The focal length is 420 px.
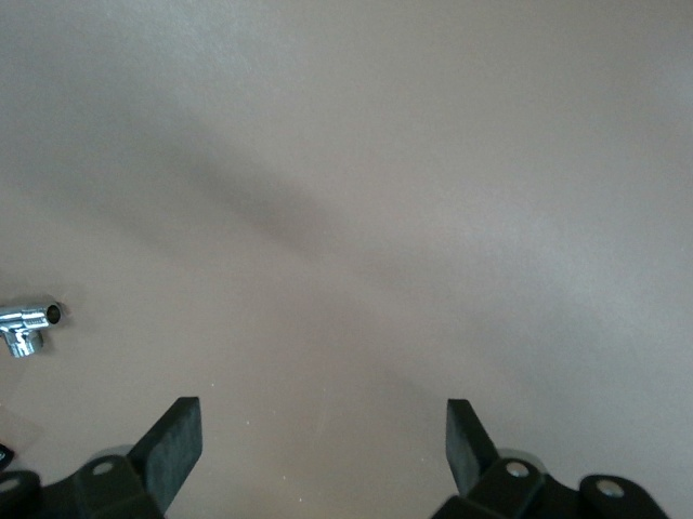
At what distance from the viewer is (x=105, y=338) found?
31.9 centimetres

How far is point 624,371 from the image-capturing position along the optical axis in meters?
0.321

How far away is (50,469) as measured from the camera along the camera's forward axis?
0.349 metres

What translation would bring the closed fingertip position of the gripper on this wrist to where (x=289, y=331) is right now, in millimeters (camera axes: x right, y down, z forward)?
(-35, -12, 151)

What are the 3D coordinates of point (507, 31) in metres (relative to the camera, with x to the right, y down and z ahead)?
(0.100, -0.148, 0.264)

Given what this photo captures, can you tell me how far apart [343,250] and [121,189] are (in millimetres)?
161

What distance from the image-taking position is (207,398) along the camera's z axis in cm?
33.1

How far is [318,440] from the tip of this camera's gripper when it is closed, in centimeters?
19.3

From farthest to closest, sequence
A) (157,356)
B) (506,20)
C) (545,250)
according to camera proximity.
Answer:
(157,356), (545,250), (506,20)

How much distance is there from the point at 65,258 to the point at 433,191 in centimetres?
27.0

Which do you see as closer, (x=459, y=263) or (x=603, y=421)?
(x=459, y=263)

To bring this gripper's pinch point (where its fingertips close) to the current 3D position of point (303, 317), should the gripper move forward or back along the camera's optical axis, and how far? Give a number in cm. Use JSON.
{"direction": "forward", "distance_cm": 14.9}

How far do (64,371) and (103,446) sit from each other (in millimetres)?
71

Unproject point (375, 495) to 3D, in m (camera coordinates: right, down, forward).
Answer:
(0.021, 0.196, 0.352)

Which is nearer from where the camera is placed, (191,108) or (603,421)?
(191,108)

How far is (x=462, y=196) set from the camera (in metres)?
0.290

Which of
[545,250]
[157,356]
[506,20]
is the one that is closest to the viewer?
[506,20]

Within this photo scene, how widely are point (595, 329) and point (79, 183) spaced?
388mm

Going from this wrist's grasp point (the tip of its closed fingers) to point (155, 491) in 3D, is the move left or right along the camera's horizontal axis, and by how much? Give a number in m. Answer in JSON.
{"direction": "left", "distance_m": 0.044}

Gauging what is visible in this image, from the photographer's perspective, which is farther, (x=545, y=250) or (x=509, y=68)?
(x=545, y=250)

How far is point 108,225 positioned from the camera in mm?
298

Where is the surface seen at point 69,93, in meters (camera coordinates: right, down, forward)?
(-0.186, -0.114, 0.276)

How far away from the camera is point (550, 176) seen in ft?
0.938

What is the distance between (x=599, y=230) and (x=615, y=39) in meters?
0.124

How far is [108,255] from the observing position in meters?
0.303

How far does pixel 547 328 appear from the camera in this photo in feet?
1.026

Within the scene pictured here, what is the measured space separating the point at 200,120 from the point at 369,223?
0.437 ft
